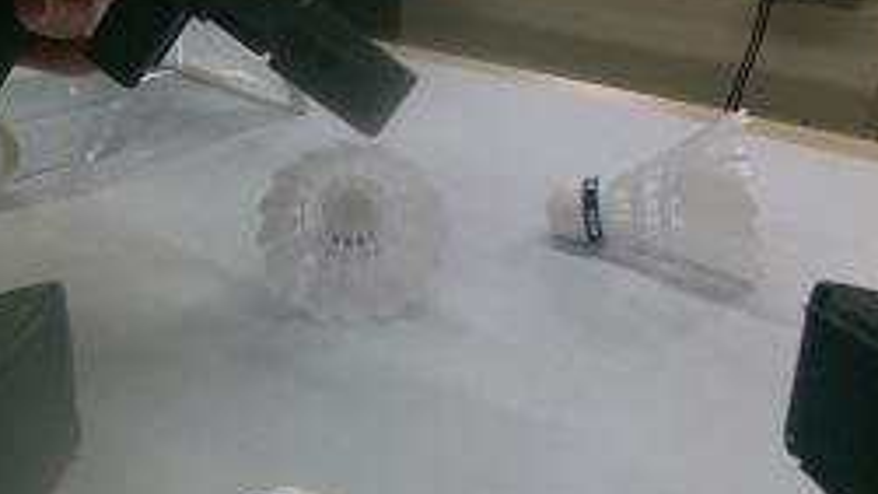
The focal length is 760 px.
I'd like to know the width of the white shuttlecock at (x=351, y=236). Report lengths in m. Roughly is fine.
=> 0.07 m
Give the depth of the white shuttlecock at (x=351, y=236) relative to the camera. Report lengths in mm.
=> 268 mm
